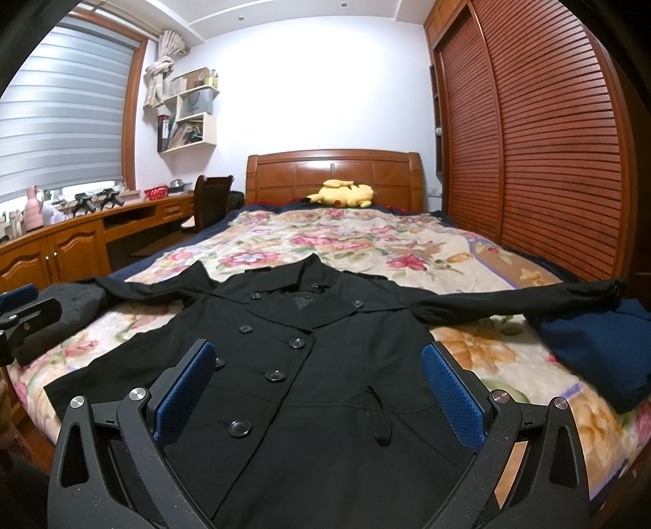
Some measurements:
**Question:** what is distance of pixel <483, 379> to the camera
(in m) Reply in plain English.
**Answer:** The z-distance from the camera to pixel <483, 379> is 0.260 metres.

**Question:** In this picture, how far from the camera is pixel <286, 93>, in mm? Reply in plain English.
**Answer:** Relative to the camera, pixel <286, 93> sits at a depth of 1796 millimetres.

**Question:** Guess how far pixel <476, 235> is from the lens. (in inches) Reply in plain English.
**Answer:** The camera is separated from pixel <476, 235> by 31.9 inches.

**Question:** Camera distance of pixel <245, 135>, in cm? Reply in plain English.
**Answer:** In this image, the depth of pixel <245, 135> is roughly 195.3 centimetres.

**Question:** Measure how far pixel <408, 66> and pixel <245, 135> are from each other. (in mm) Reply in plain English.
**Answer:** Measured point to point, pixel <408, 66> and pixel <245, 135> are 1629 millimetres apart.

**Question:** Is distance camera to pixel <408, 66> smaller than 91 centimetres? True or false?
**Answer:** False

